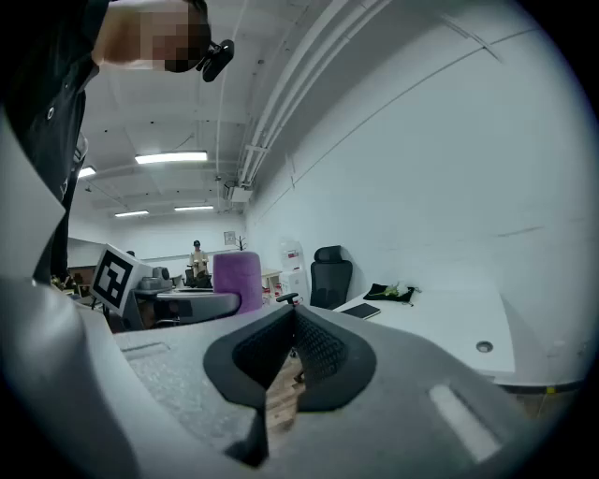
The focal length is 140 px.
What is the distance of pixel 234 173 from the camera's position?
3330 millimetres

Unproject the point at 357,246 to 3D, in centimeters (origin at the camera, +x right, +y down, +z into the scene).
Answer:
(54.8, 7.2, 123.4)

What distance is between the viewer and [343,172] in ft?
4.125

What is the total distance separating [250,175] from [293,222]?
1.387 metres

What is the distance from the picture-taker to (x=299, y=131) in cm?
175.7

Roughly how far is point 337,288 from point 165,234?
17.846ft

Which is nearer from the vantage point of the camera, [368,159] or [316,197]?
[368,159]

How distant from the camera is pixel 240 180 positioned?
2805 mm

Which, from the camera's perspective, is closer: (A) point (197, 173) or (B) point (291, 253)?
(B) point (291, 253)

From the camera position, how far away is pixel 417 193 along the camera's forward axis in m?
0.742

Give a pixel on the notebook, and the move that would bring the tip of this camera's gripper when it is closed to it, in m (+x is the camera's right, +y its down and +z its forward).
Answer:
(360, 310), offset (0.383, 0.368, 0.636)

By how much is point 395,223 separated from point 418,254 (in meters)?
0.272

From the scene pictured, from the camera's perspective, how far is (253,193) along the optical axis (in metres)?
3.876

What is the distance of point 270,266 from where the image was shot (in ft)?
10.956

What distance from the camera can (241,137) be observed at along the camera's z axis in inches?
97.52

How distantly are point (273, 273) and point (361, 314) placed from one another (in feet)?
7.404

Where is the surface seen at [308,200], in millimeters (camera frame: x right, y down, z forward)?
(150, -491, 1796)

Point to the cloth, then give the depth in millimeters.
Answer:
(381, 294), 860 millimeters

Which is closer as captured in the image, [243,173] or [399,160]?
[399,160]
